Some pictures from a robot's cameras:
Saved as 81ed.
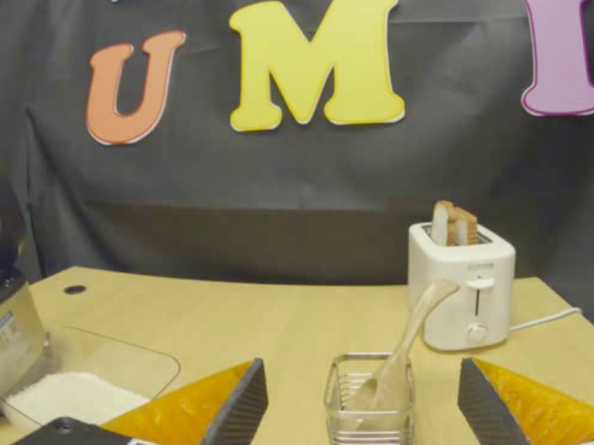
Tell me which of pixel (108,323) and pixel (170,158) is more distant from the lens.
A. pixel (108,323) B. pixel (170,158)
B
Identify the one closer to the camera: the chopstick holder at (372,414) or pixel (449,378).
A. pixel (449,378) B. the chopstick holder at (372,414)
B
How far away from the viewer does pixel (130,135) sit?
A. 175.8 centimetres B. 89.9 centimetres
B
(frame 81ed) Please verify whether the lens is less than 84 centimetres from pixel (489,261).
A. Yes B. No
A
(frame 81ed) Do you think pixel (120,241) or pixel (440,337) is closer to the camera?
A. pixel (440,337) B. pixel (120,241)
A
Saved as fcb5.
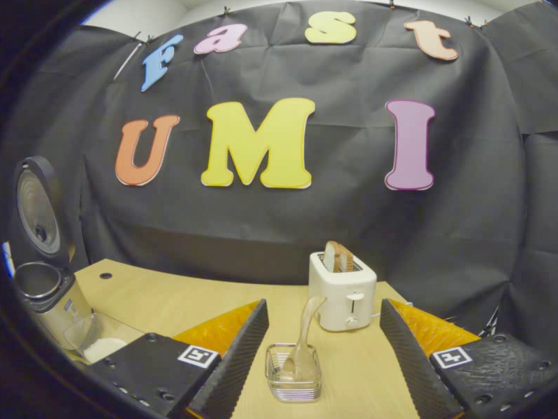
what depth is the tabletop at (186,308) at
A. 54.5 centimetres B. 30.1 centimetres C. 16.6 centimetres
A
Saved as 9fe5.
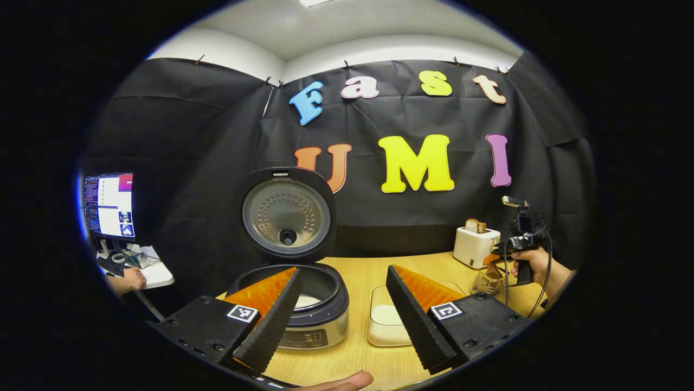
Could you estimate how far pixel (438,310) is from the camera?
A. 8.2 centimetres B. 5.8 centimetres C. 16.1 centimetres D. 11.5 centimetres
B
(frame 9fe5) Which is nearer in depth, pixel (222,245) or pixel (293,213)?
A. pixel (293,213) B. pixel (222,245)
A
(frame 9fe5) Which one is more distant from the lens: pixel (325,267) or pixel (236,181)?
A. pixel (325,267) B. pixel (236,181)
B
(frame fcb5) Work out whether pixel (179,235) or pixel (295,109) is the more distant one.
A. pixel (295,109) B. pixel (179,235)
B
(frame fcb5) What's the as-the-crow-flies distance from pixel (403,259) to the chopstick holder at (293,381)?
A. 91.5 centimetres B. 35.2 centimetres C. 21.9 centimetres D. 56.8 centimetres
D
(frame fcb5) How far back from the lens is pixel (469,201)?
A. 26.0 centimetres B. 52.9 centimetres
B
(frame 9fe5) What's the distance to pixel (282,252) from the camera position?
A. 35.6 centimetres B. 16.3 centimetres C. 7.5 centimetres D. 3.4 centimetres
A
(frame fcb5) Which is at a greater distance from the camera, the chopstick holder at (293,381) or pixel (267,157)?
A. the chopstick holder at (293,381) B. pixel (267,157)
B
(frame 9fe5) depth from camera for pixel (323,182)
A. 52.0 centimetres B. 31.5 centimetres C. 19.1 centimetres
B
